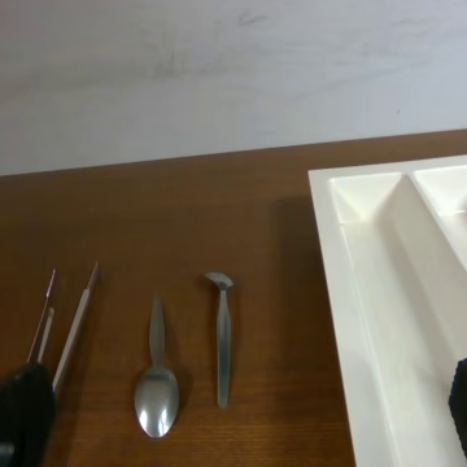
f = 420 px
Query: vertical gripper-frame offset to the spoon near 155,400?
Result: Down by 13.4 centimeters.
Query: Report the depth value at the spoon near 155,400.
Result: 26.0 centimeters.
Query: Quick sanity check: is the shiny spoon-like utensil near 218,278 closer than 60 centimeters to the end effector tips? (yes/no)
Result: Yes.
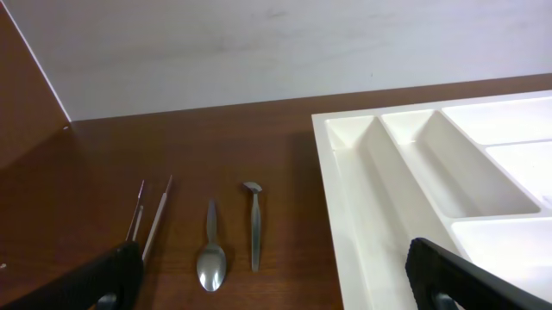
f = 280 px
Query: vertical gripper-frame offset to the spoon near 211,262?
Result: Down by 13.4 centimeters.
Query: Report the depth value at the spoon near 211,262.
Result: 26.4 centimeters.
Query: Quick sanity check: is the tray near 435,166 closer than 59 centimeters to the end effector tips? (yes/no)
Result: Yes.
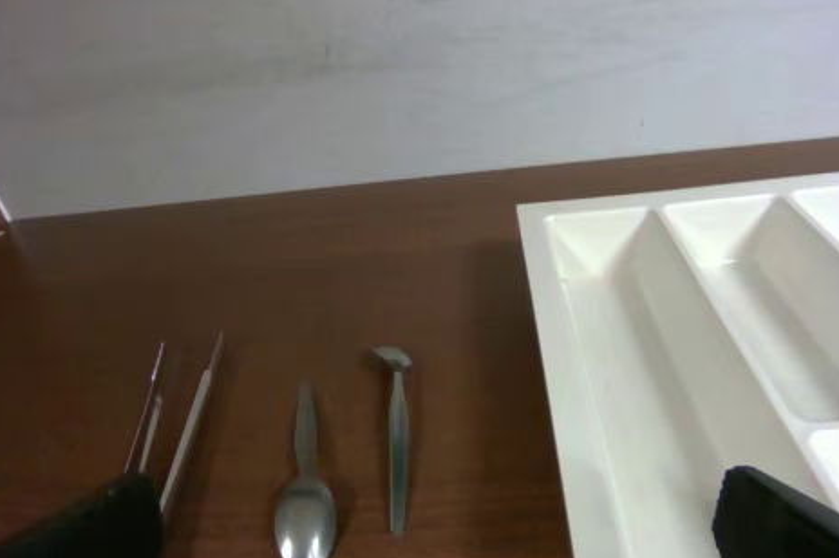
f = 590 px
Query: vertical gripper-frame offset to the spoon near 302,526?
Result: Down by 13.4 centimeters.
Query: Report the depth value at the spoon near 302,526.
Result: 25.9 centimeters.
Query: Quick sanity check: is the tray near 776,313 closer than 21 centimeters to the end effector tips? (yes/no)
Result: No.
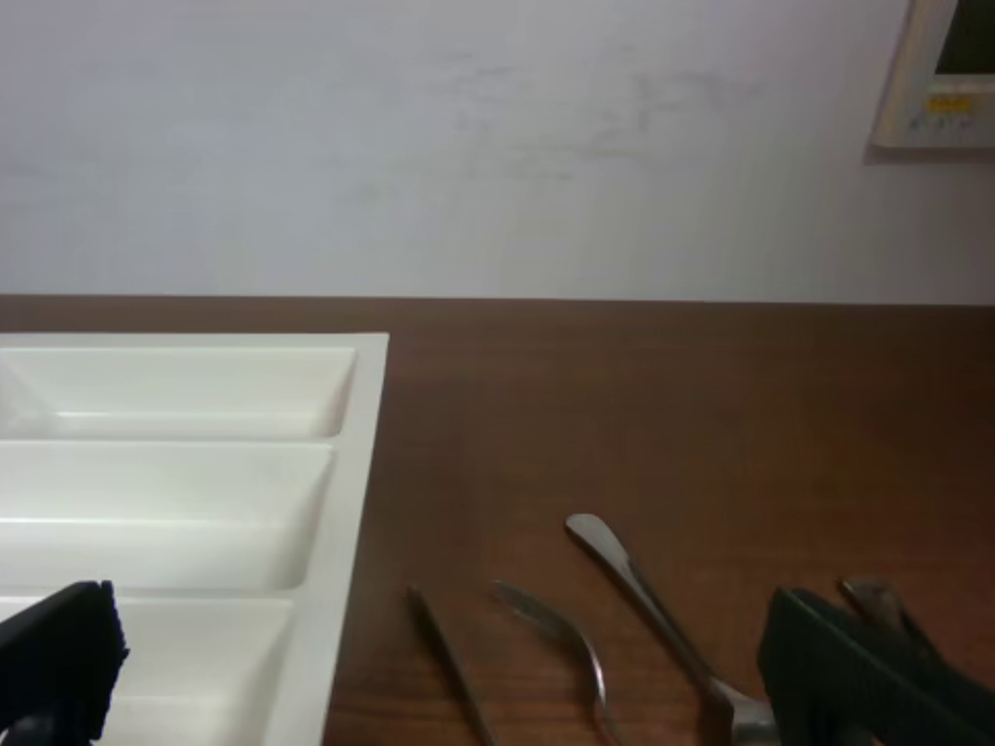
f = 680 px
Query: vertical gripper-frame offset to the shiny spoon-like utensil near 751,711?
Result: Down by 15.8 centimeters.
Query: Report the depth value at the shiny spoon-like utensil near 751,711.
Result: 26.0 centimeters.
